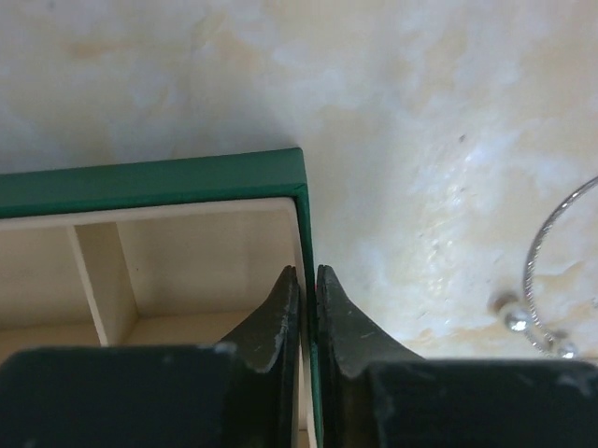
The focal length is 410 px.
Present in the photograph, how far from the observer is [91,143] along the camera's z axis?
170mm

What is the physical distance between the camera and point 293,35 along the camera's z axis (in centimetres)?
15.5

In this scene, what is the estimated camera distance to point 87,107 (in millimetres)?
165

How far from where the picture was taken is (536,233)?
18.5 centimetres

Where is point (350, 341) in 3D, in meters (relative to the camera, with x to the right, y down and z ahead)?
(0.010, 0.023, 0.080)

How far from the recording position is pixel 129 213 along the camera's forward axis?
0.412 ft

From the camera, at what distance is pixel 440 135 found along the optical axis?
169 millimetres

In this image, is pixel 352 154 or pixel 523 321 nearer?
pixel 352 154

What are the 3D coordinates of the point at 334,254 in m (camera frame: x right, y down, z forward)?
(0.017, 0.014, 0.188)

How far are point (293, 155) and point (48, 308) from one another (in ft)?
0.452

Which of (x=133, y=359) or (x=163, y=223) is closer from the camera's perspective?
(x=133, y=359)

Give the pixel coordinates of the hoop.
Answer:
[516, 322]

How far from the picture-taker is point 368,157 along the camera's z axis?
0.565 feet

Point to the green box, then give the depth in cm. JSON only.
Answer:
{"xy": [93, 182], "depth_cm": 14.8}

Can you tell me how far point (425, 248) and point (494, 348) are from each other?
0.237 feet

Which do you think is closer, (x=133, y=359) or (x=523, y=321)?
(x=133, y=359)

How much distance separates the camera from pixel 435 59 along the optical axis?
15.8cm

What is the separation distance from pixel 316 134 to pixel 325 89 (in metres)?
0.019

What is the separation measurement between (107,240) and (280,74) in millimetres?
100
